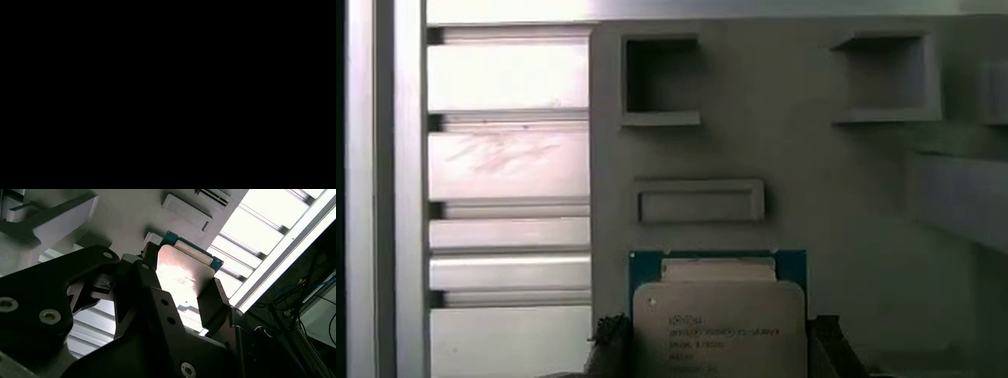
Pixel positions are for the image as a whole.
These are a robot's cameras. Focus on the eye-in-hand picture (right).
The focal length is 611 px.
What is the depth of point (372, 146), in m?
0.27
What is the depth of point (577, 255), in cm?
27.3
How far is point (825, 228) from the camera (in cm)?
26.9
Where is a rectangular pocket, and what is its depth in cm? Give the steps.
Pixel: (697, 199)
Edge pixels: (636, 202), (765, 199)
Span in pixels = √((765 − 636)² + (202 − 199)²) = 129 px
Real span ≈ 5.4 cm
Distance from the camera = focal length × real span ÷ span in pixels = 611 × 5.4 ÷ 129 = 25.6 cm
